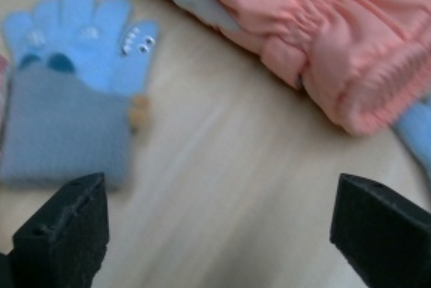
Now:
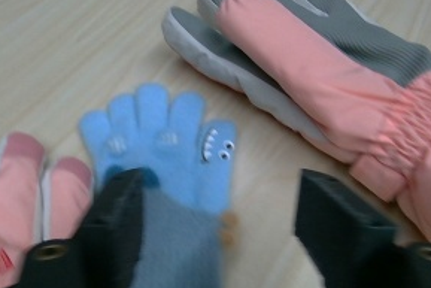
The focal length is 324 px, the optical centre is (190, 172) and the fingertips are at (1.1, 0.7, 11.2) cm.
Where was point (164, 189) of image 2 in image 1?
[79, 76]
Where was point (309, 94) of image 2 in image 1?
out of view
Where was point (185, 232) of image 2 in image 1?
[95, 111]
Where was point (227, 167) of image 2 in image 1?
[145, 59]
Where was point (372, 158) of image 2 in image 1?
[277, 38]
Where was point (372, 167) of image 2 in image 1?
[277, 48]
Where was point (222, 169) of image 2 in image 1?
[140, 60]
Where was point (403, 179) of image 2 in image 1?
[304, 56]
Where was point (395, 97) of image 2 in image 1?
out of view
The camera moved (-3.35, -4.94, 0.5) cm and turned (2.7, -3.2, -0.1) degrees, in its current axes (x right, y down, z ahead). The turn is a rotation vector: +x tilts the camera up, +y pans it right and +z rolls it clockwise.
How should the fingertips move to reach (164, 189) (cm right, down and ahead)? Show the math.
In image 1: (79, 76)
Lens distortion: small
Corrected for the turn = (79, 76) rotated by (-2.7, 3.2, 0.1) degrees = (100, 94)
Parallax in y = 94 - 189 = -95 px
Pixels from centre = 94 - 172 = -78 px
Depth = (focal length × move down - pixels from centre × move ahead) / parallax = (324 × (-4.94) - (-78) × 0.5) / (-95) = (-1600.56 - (-39)) / (-95) = -1561.56 / (-95) = 16.4 cm
Right of the camera = (x - centre x) × depth / focal length = (164 - 190) × 16.4 / 324 = -1.3 cm
Down from the camera = (y - centre y) × depth / focal length = (189 - 172) × 16.4 / 324 = 0.9 cm
From the fingertips = (right, down, depth) - fingertips = (-1.3, 0.9, 16.4) - (1.1, 0.7, 11.2) = (-2.4, 0.2, 5.2) cm
Is that point where the fingertips would close? no
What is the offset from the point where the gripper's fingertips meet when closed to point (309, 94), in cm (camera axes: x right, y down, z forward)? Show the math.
In image 1: out of view, so can't triangulate
Depth ≈ 14.7 cm
Right of the camera = (x - centre x) × depth / focal length = (309 - 190) × 14.7 / 324 = 5.4 cm
Down from the camera = (y - centre y) × depth / focal length = (94 - 172) × 14.7 / 324 = -3.5 cm
From the fingertips = (right, down, depth) - fingertips = (5.4, -3.5, 14.7) - (1.1, 0.7, 11.2) = (4.3, -4.2, 3.5) cm
Is that point where the fingertips would close? no
